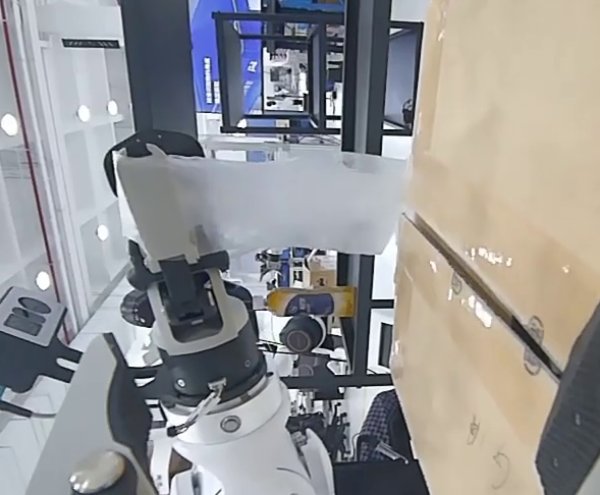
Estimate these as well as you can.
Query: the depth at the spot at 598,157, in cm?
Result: Close to 10.3 centimetres.
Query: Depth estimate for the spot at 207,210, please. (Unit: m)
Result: Somewhere near 0.233 metres.
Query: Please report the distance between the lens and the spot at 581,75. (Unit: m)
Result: That's 0.109 metres.
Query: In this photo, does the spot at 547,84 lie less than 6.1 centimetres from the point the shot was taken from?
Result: No.
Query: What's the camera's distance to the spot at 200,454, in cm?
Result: Roughly 29.9 centimetres from the viewpoint.
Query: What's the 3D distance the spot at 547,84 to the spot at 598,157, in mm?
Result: Roughly 31 millimetres.
